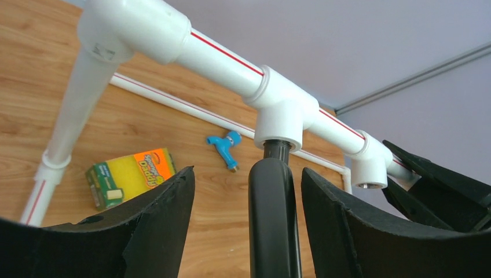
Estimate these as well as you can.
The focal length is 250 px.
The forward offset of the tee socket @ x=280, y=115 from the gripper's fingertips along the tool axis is 0.052 meters.
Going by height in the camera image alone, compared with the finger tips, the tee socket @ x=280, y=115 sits higher.
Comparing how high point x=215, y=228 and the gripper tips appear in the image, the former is lower.
